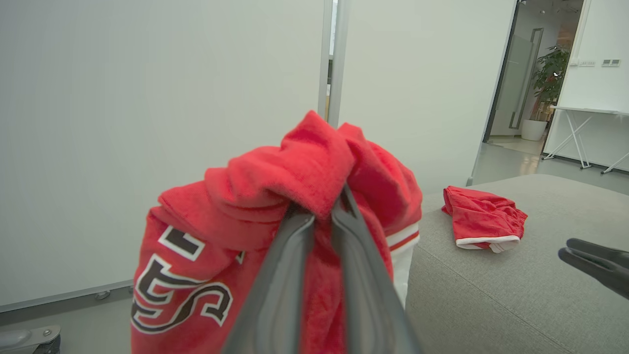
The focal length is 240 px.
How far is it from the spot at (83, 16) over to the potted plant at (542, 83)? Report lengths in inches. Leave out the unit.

230.2

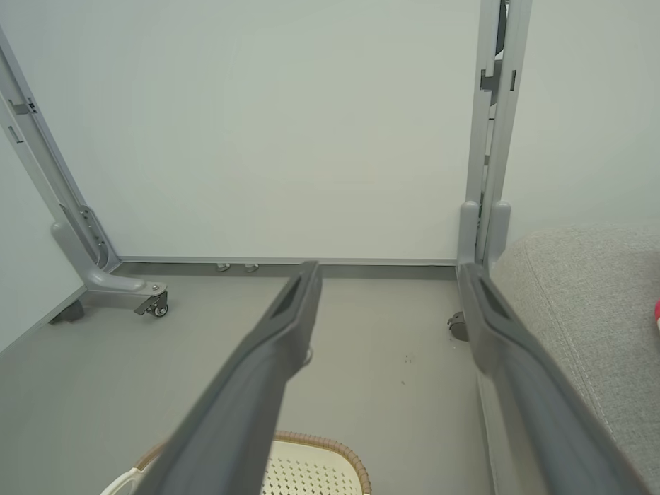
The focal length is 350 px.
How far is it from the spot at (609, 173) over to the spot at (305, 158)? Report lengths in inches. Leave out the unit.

25.0

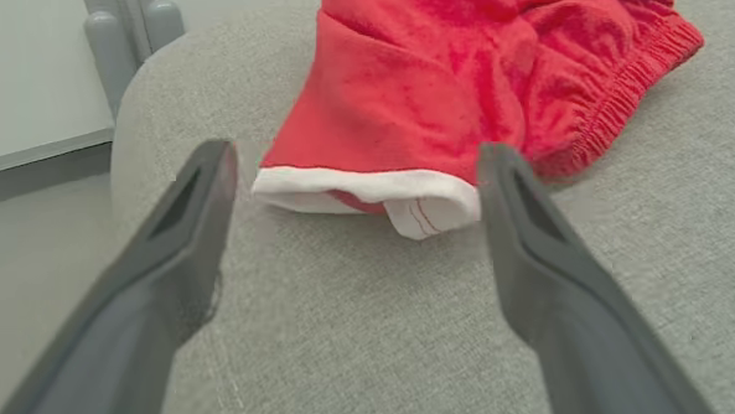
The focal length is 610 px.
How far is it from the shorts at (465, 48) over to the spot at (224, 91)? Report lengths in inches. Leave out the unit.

6.3

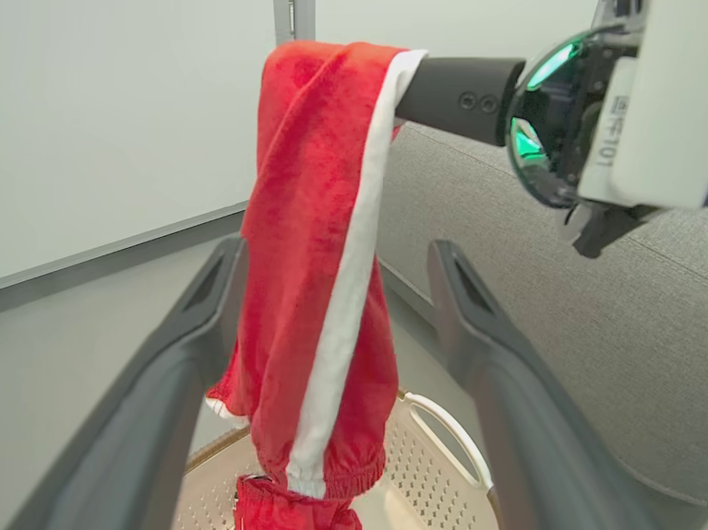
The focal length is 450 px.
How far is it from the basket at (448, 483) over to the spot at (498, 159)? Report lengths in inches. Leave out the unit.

13.9

